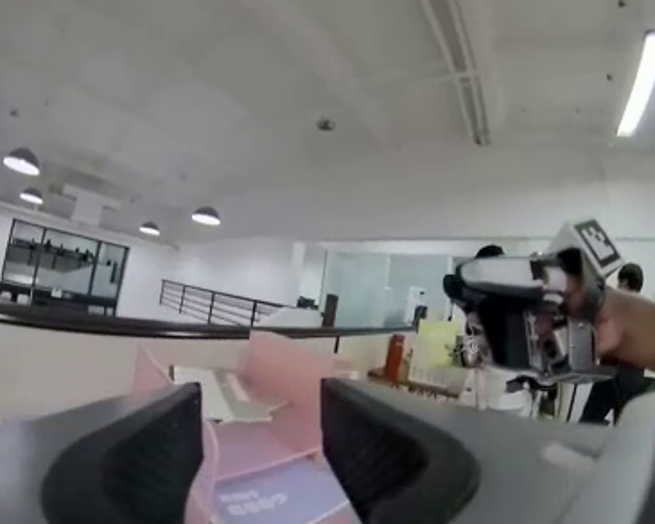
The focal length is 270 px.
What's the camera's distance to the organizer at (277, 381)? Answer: 47.7cm.
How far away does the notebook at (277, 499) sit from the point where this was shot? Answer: 26.7cm.
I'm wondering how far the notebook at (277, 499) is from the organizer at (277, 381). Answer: 22.5cm.
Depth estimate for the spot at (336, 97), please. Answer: 315.2cm.
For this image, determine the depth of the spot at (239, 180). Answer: 511.6cm.
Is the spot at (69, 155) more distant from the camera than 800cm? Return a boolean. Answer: False
